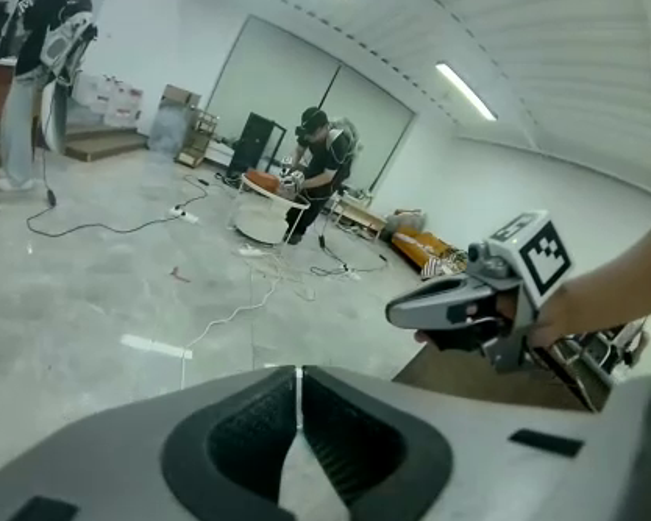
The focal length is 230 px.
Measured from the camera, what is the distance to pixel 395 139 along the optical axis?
4421mm

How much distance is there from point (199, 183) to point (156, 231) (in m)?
1.470

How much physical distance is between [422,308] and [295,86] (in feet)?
14.726

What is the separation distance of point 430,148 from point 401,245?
2189mm

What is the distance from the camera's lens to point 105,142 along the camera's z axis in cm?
182.0

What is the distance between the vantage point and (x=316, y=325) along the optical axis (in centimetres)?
137.0

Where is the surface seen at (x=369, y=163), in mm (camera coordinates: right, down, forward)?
(910, -1963, 4537)

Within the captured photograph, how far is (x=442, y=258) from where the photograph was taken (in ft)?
12.561

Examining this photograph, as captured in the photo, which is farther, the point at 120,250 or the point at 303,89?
the point at 303,89

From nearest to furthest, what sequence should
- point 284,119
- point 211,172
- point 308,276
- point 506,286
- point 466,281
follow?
point 506,286 < point 466,281 < point 308,276 < point 211,172 < point 284,119

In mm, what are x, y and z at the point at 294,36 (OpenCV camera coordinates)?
(-426, -3778, 3000)

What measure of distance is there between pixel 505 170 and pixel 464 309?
15.290 ft

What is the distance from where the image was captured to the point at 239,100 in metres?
3.336

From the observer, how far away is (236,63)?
3.002 meters

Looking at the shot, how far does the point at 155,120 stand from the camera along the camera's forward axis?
2515 millimetres

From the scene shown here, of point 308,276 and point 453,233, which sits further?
point 453,233

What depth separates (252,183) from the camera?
161.6cm

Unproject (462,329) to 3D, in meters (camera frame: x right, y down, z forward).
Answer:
(0.146, 0.074, 0.232)

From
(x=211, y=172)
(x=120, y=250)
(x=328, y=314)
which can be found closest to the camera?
(x=120, y=250)

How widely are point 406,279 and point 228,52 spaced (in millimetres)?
4473

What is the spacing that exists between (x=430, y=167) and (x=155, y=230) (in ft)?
16.751

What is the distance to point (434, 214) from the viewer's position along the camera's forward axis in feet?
15.137

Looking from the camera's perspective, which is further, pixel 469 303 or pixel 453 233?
pixel 453 233
